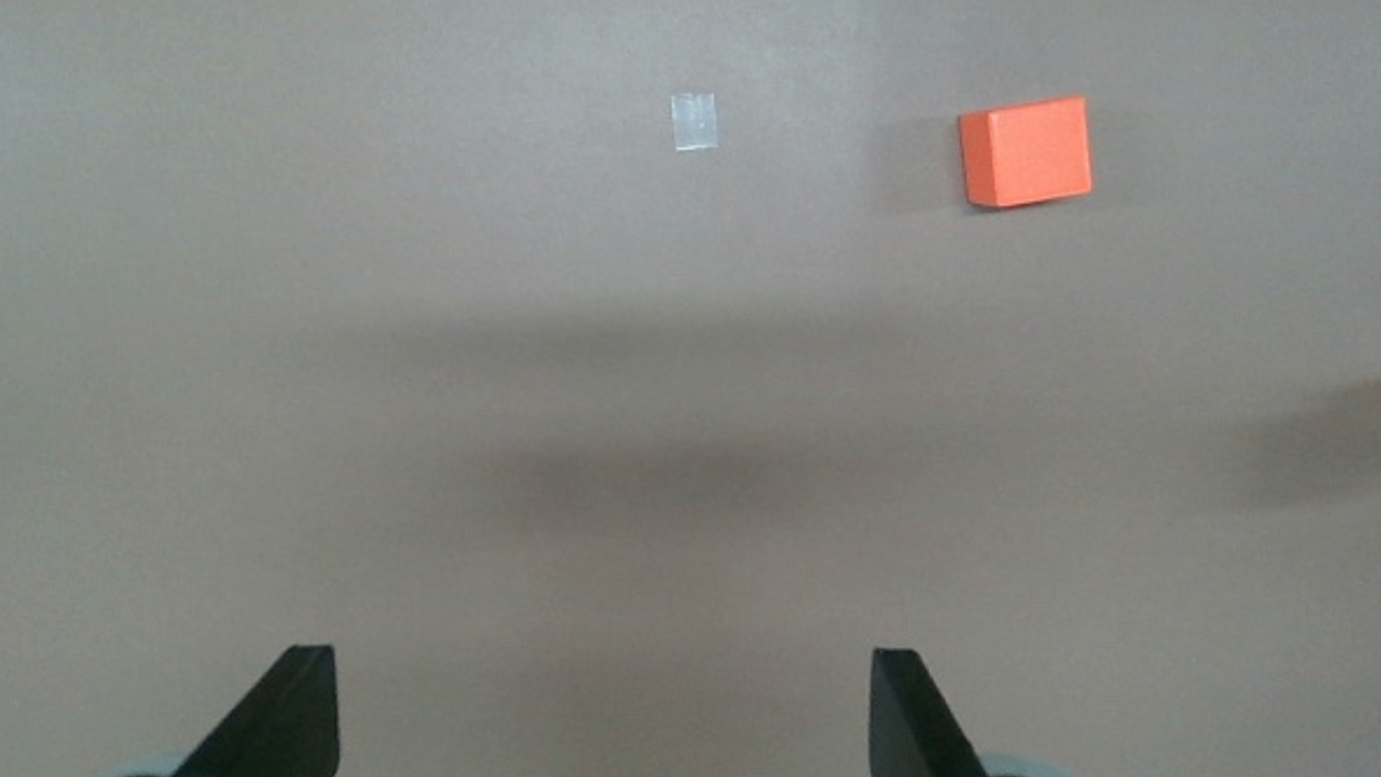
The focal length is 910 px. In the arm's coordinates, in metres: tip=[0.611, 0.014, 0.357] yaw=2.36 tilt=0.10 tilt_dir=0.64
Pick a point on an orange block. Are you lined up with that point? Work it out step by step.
Orange block: at (1026, 153)
Where the gripper would land: (653, 314)
Gap right in the image ≈ 0.194 m
Gap up in the image ≈ 0.087 m
Image right, in the arm's axes = (cos(yaw), sin(yaw)) = (cos(2.36), sin(2.36)) = (-0.710, 0.704)
Image up, in the arm's axes = (-sin(yaw), cos(yaw)) = (-0.704, -0.710)
Move = gap right · image right + gap up · image up = 0.194 · (-0.710, 0.704) + 0.087 · (-0.704, -0.710) = (-0.199, 0.075) m
Target = tip + move = (0.611, 0.014) + (-0.199, 0.075) = (0.412, 0.089) m
Length of the move = √((-0.199)² + 0.075²) = 0.213 m
Lined up (within 0.02 m)? 0.213 ≥ 0.02, so no
